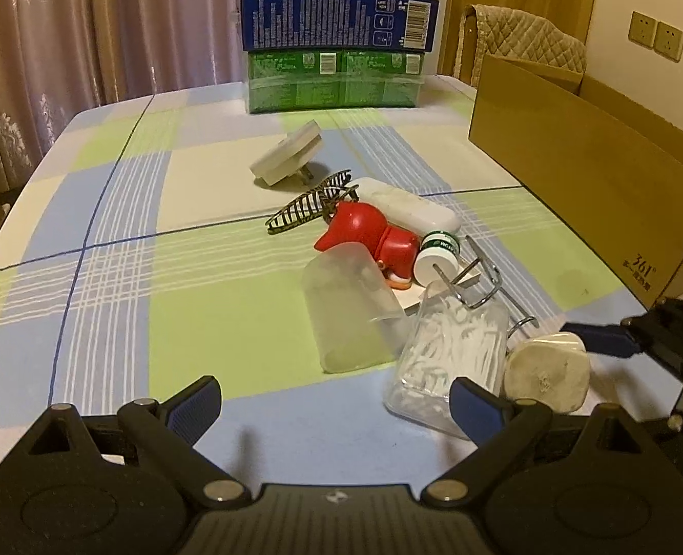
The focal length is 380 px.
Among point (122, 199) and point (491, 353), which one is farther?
point (122, 199)

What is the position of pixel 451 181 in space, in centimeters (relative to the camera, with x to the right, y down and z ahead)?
(12.0, -10.5, 39.7)

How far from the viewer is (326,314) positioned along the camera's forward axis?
0.225 metres

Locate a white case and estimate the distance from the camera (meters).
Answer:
(412,206), 0.310 meters

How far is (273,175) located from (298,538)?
334 millimetres

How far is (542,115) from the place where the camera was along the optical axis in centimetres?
34.1

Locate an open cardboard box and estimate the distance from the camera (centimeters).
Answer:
(601, 178), 29.1 centimeters

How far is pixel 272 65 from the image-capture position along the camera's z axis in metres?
0.461

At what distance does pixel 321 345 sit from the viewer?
22.1cm

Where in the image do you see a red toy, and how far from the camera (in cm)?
(371, 234), 26.1 cm

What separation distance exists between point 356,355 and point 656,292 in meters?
0.273

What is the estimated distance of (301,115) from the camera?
50.8 cm

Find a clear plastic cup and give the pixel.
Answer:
[350,311]

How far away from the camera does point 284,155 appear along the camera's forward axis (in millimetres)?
326

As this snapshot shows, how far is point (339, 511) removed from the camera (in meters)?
0.054

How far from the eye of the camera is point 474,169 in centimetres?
42.3

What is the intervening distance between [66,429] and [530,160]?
455 mm

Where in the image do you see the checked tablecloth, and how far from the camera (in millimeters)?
(191, 290), 261 millimeters

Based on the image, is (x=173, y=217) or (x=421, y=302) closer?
(x=421, y=302)

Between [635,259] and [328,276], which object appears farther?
[635,259]

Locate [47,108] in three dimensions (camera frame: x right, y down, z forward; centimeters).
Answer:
(-116.8, -68.5, 107.5)

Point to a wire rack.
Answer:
(478,280)

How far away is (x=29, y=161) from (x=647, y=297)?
192.0 cm
